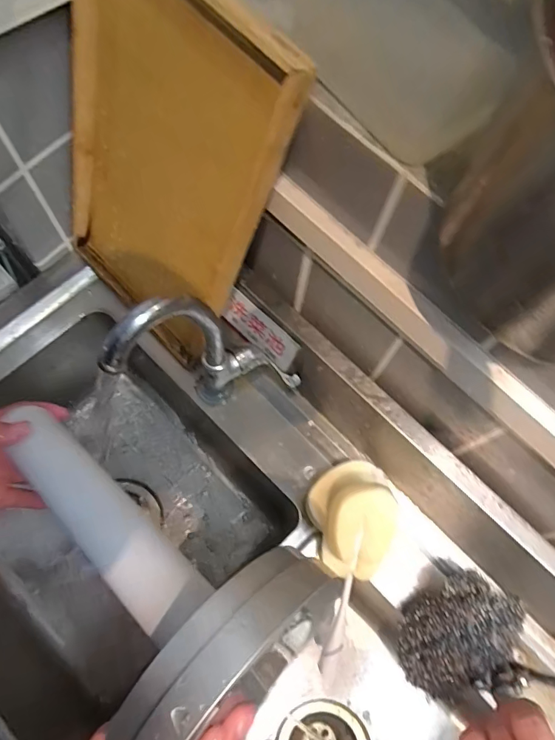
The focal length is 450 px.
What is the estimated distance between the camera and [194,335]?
44.7 centimetres

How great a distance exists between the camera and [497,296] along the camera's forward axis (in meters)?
0.26

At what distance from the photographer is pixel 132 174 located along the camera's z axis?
1.391 ft

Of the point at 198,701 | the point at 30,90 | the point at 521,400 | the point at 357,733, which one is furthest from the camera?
the point at 357,733

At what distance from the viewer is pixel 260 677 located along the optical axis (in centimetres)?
24.8

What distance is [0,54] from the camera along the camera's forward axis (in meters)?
0.33

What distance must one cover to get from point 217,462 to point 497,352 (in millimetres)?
374

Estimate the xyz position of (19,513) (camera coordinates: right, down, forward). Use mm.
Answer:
(-319, 178, 519)

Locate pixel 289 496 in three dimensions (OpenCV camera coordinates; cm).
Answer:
(1.1, 12.8, 43.8)

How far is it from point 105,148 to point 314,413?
0.31 metres

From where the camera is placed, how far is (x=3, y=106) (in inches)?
15.38

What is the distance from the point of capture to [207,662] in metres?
0.18

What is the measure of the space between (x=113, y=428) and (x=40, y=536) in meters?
0.16

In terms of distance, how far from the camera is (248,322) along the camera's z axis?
1.502 ft

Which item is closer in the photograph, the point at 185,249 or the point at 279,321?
the point at 185,249

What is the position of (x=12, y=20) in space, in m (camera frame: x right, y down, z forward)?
(-0.174, -0.223, 0.313)

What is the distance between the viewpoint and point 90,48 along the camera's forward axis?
0.37 metres

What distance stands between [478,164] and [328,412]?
26.5 centimetres

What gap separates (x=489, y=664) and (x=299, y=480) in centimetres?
21.3

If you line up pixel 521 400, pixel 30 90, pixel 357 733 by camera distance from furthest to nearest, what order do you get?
pixel 357 733 → pixel 30 90 → pixel 521 400

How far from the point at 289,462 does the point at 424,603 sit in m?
0.17

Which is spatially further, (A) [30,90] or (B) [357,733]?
(B) [357,733]

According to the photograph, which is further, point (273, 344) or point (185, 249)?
point (273, 344)
